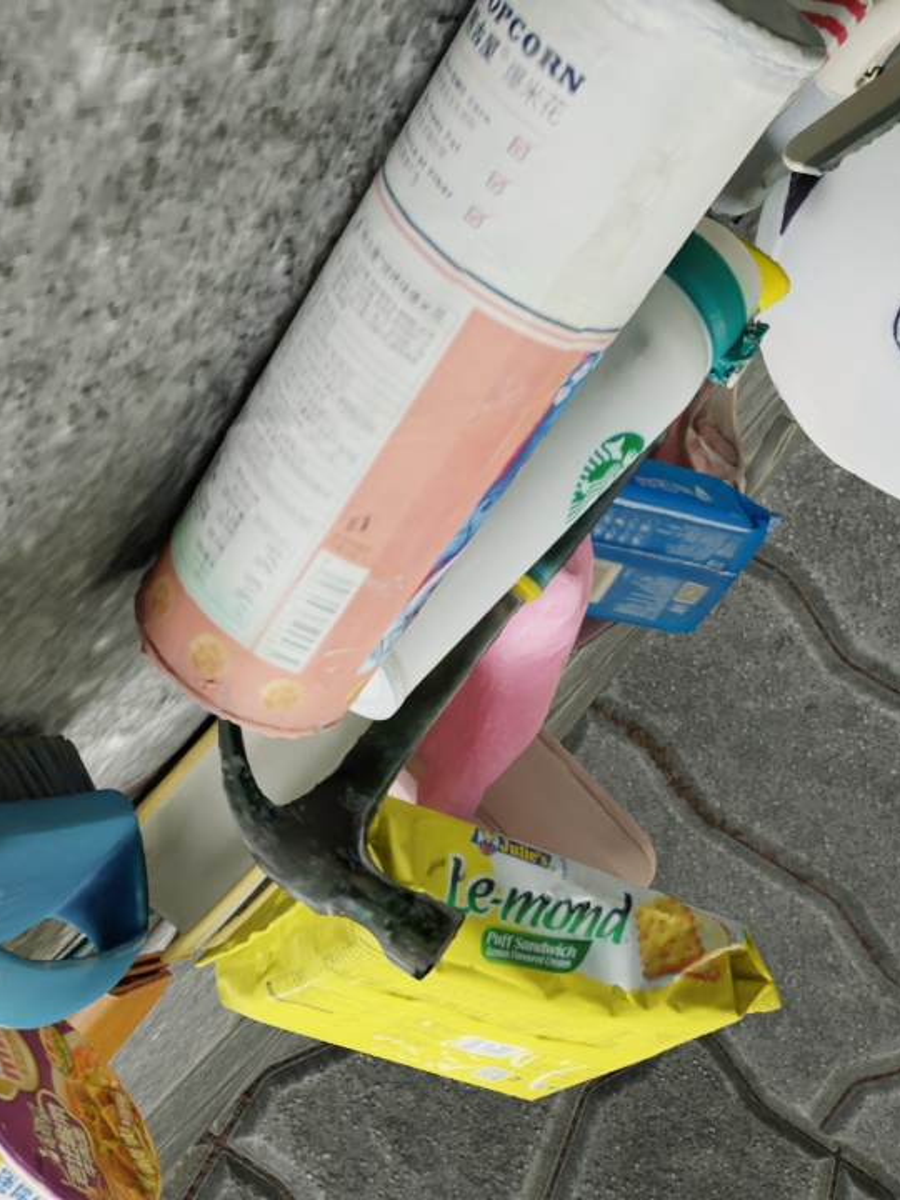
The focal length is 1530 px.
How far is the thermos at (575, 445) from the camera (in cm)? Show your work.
Edges: (740, 236), (382, 720)
Physical size across the line of sight ≈ 21.4 cm
Size in pixels = √((740 − 382)² + (720 − 236)²) = 602 px
Distance from the camera = focal length × physical size / size in pixels = 1530 × 21.4 / 602 = 54.4 cm
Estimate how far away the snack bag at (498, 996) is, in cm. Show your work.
Edges: (205, 959), (777, 1007)
Physical size across the line of sight ≈ 27.1 cm
Size in pixels = √((777 − 205)² + (1007 − 959)²) = 574 px
Distance from the camera = focal length × physical size / size in pixels = 1530 × 27.1 / 574 = 72.2 cm
